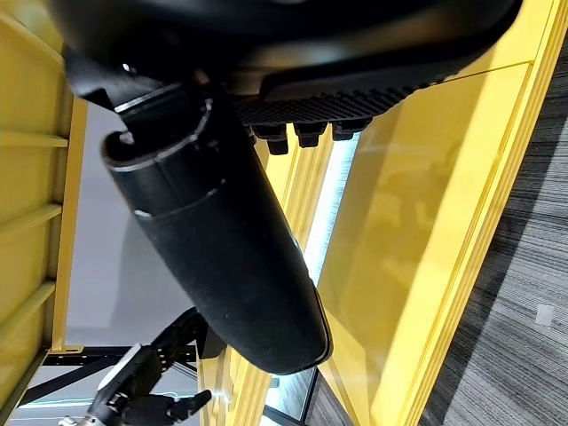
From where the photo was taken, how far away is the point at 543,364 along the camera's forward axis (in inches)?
19.47

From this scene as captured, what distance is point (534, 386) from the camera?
0.498 metres

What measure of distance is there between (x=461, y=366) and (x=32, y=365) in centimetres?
107.3

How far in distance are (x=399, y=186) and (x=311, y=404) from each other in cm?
98.9

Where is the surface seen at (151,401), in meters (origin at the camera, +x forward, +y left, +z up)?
(0.397, 0.195, -0.269)

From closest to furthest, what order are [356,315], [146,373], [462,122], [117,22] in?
[117,22] < [146,373] < [462,122] < [356,315]

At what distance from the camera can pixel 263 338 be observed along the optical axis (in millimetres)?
73

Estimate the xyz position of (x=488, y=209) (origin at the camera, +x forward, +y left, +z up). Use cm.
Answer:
(45.3, -34.8, 1.8)

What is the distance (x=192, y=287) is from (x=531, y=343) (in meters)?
0.722

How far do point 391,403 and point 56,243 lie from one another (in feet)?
2.855

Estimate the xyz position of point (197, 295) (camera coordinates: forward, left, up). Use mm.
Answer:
(64, 20, -18)

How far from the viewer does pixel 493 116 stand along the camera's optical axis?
1.581 ft

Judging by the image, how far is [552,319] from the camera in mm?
500

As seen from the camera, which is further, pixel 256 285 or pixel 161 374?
pixel 161 374

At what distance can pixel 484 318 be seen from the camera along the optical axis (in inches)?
23.95

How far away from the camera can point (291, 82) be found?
5.4 centimetres

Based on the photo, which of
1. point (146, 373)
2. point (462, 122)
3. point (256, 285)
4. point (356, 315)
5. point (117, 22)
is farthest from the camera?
point (356, 315)

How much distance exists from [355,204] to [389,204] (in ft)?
0.463

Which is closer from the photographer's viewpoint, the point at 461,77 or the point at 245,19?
the point at 245,19

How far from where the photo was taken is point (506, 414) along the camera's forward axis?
0.528 m

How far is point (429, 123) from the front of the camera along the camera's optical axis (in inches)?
24.16

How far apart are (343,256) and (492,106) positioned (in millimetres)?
495

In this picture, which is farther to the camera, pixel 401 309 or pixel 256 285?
pixel 401 309
